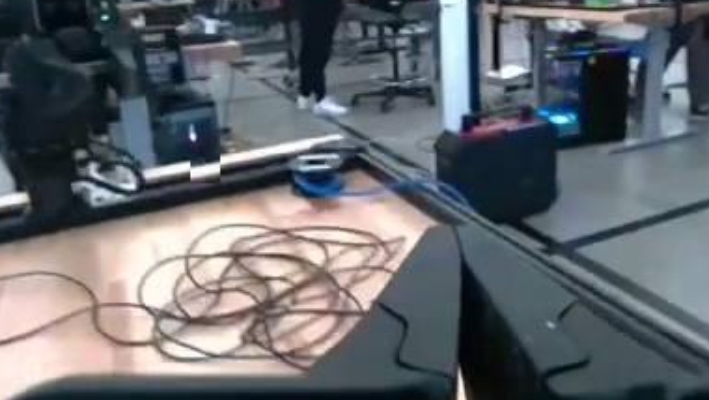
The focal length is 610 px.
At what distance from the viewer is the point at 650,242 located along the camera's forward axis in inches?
85.59

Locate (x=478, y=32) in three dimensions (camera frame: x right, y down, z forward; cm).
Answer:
(52.5, -70.3, 246.0)

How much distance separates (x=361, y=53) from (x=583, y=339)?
5140 millimetres

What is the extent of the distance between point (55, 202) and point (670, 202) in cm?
243.4

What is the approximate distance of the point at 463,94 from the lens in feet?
8.260

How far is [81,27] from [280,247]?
10.60 inches

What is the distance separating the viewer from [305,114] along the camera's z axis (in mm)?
4132

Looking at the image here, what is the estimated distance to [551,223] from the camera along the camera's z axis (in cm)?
241.0

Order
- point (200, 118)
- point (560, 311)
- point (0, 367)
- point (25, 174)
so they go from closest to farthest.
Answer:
point (560, 311) → point (0, 367) → point (25, 174) → point (200, 118)

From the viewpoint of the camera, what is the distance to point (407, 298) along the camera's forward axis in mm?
76

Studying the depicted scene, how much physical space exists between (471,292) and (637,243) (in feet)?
7.642

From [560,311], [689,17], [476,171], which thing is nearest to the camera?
[560,311]

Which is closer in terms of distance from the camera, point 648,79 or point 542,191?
point 542,191

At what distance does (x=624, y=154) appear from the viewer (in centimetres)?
307.7

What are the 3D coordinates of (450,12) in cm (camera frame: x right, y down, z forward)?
(39.8, -77.2, 241.0)

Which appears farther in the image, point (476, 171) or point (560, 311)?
point (476, 171)

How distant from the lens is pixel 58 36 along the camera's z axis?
20.44 inches

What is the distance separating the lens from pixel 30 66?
485 mm

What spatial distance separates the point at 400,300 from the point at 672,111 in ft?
13.296

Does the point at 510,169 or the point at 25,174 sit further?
the point at 510,169

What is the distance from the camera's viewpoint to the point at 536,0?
3.576m

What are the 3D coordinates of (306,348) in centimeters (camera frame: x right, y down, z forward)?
(-3.3, 10.6, 44.5)

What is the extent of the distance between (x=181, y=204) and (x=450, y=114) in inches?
78.01
